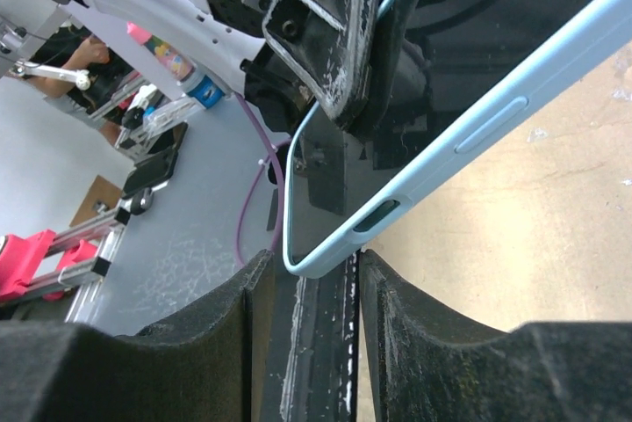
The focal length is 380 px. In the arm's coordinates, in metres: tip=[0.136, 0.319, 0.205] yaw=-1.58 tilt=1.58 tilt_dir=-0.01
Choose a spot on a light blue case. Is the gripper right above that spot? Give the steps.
Light blue case: at (612, 21)
Spot straight below the gripper: (316, 256)
Error right in the picture ≈ 0.098 m
Error up in the picture ≈ -0.014 m, ignoring height (the point only appears above the landing spot because of the viewpoint)
Picture right, in the arm's axes = (cos(yaw), sin(yaw)) = (cos(-1.58), sin(-1.58)) = (-0.009, -1.000)
Picture up, in the arm's axes = (-sin(yaw), cos(yaw)) = (1.000, -0.009)
Move = error right * picture right + error up * picture up = 0.098 * (-0.009, -1.000) + (-0.014) * (1.000, -0.009) = (-0.015, -0.098) m
New position = tip + move = (0.136, 0.319) + (-0.015, -0.098) = (0.121, 0.221) m
Distance to move = sqrt((-0.015)^2 + (-0.098)^2) = 0.099 m
Lined up (within 0.02 m)? 0.099 >= 0.02, so no
